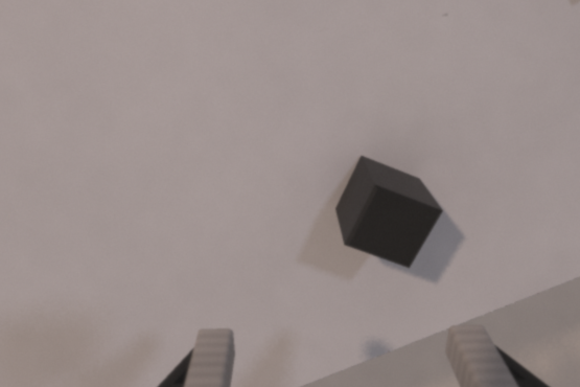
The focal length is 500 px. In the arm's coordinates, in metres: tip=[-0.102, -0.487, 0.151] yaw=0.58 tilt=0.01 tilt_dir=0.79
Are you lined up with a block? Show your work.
Block: at (386, 212)
Where the gripper would land: (316, 201)
Error right in the image ≈ 0.019 m
Error up in the image ≈ 0.008 m, ignoring height (the point only appears below the landing spot because of the viewpoint)
Image right, in the arm's axes = (cos(yaw), sin(yaw)) = (cos(0.58), sin(0.58)) = (0.836, 0.548)
Image up, in the arm's axes = (-sin(yaw), cos(yaw)) = (-0.548, 0.836)
Move = error right × image right + error up × image up = 0.019 × (0.836, 0.548) + 0.008 × (-0.548, 0.836) = (0.011, 0.017) m
Goal = tip + move = (-0.102, -0.487) + (0.011, 0.017) = (-0.091, -0.470) m
Distance to move = √(0.011² + 0.017²) = 0.02025 m
Lined up (within 0.02 m)? 0.02025 ≥ 0.02, so no
